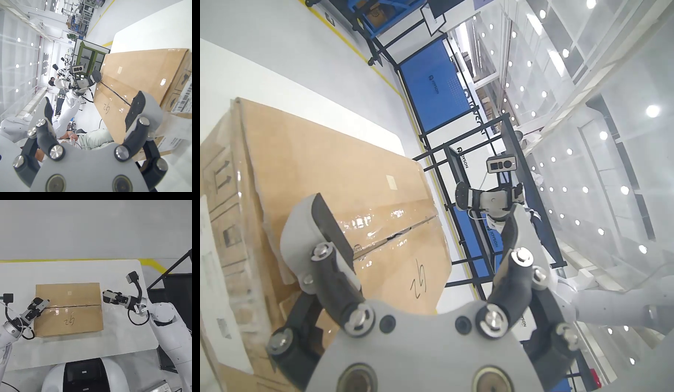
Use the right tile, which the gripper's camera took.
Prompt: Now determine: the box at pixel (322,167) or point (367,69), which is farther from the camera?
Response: Farther: point (367,69)

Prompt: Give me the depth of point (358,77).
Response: It's roughly 197.0 centimetres from the lens.

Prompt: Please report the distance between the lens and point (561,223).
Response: Looks like 551.1 centimetres.

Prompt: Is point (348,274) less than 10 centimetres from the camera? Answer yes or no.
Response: Yes

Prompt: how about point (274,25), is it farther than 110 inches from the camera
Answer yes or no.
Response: No

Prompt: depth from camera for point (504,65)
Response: It's 466.9 centimetres away.

